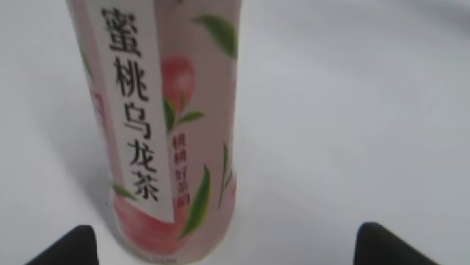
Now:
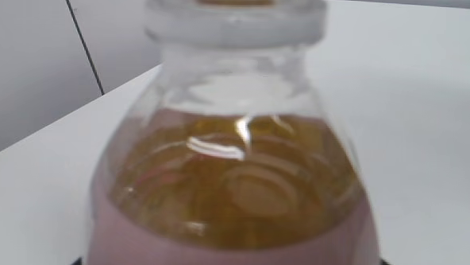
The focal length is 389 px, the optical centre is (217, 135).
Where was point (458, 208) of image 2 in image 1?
[425, 97]
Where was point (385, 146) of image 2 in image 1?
[379, 46]
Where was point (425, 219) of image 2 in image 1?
[394, 99]
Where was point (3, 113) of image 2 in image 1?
out of view
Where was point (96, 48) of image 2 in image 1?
out of view
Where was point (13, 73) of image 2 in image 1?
out of view
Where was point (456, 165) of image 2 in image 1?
[436, 70]
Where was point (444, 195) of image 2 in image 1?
[417, 87]
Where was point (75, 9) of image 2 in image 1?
out of view
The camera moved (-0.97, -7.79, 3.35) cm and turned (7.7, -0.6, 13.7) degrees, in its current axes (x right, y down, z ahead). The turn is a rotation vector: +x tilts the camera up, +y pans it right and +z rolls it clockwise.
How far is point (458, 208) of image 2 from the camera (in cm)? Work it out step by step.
Match in image 1: (425, 97)
Lens distortion: small
With the camera's turn undone = (425, 97) rotated by (-7.7, 0.6, -13.7) degrees = (419, 101)
Parallax in y = 101 - 208 = -107 px
Pixels from centre = 101 - 135 = -34 px
Depth = (focal length * move down - pixels from centre * move ahead) / parallax = (389 * (-7.79) - (-34) * 3.35) / (-107) = (-3030.31 - (-113.9)) / (-107) = -2916.41 / (-107) = 27.3 cm
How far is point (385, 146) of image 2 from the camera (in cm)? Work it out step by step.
Match in image 1: (379, 46)
Lens distortion: small
With the camera's turn undone = (379, 46) rotated by (-7.7, 0.6, -13.7) degrees = (360, 64)
Parallax in y = 64 - 146 = -82 px
Pixels from centre = 64 - 135 = -71 px
Depth = (focal length * move down - pixels from centre * move ahead) / parallax = (389 * (-7.79) - (-71) * 3.35) / (-82) = (-3030.31 - (-237.85)) / (-82) = -2792.46 / (-82) = 34.1 cm
